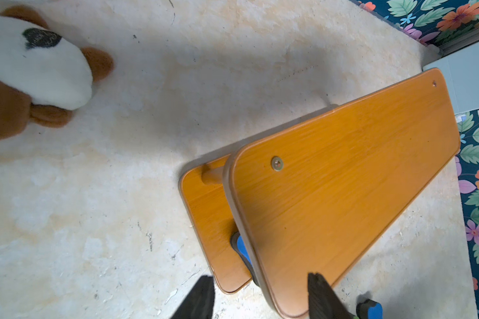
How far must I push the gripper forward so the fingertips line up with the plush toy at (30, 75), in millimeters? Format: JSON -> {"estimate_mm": 106}
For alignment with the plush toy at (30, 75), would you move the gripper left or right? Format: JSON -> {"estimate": "left"}
